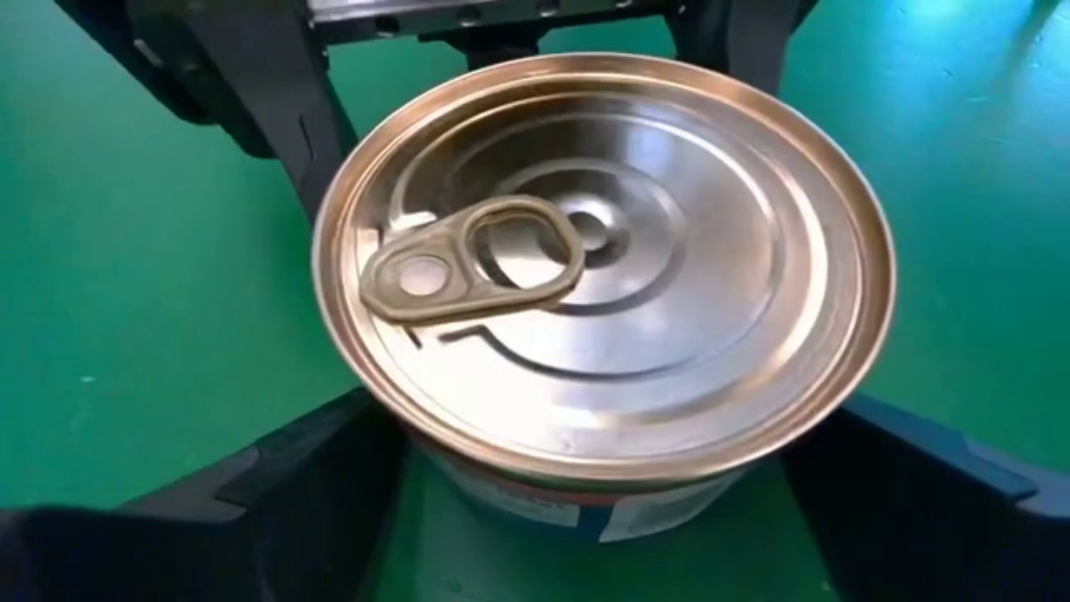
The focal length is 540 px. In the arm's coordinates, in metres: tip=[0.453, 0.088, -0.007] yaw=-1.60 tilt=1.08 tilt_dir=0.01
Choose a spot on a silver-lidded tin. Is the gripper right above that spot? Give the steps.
Silver-lidded tin: pixel (599, 402)
Spot straight below the gripper: (596, 395)
Offset right in the image: about -0.001 m
Offset up in the image: about -0.021 m
Image right, in the arm's axes = (cos(yaw), sin(yaw)) = (cos(-1.60), sin(-1.60)) = (-0.029, -1.000)
Image up, in the arm's axes = (-sin(yaw), cos(yaw)) = (1.000, -0.029)
Move = offset right * image right + offset up * image up = -0.001 * (-0.029, -1.000) + (-0.021) * (1.000, -0.029) = (-0.021, 0.002) m
Target = tip + move = (0.453, 0.088) + (-0.021, 0.002) = (0.432, 0.090) m
Distance to move = sqrt((-0.021)^2 + 0.002^2) = 0.021 m
Lined up (within 0.02 m)? 0.021 >= 0.02, so no
